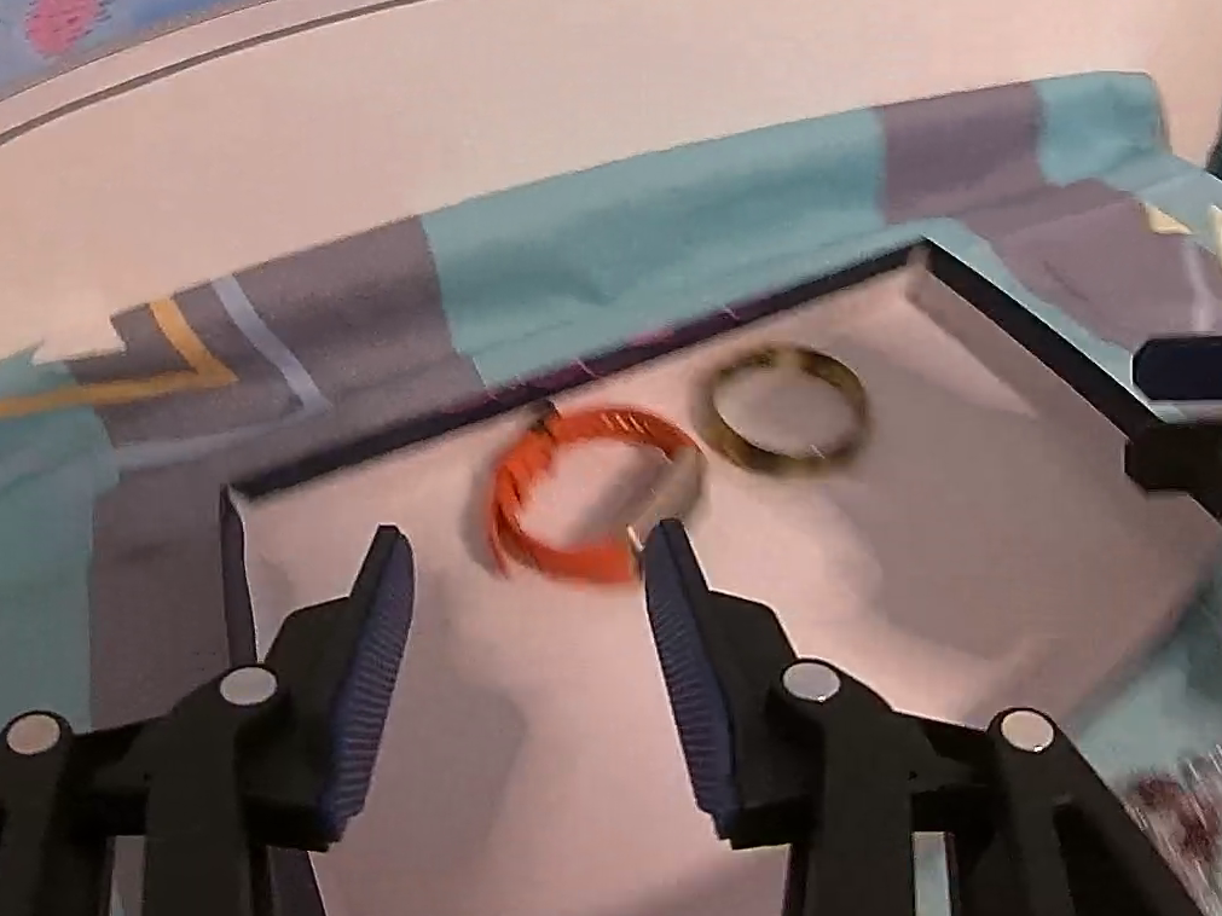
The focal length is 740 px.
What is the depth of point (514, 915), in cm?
14.3
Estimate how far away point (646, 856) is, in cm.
15.2
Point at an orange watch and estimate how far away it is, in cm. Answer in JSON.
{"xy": [611, 558], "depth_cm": 20.6}
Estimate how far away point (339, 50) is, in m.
0.273
